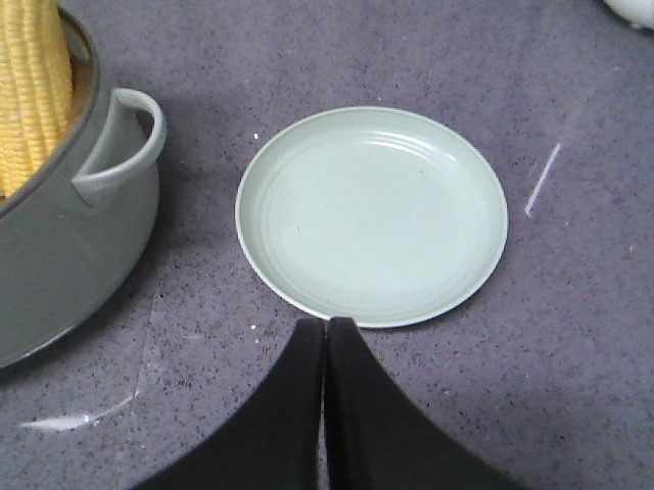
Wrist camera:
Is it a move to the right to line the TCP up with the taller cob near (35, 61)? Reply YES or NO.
NO
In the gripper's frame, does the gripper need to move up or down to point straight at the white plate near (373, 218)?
Down
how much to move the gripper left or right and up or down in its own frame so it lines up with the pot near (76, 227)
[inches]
5.4 inches left / 1.1 inches down
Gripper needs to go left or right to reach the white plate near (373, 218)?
Right
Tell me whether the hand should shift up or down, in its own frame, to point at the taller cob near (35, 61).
Up
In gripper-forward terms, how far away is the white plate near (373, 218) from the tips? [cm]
26.5 centimetres
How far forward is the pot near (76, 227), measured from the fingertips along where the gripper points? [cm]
16.5 centimetres
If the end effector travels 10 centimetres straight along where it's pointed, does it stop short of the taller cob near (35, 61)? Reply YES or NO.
YES
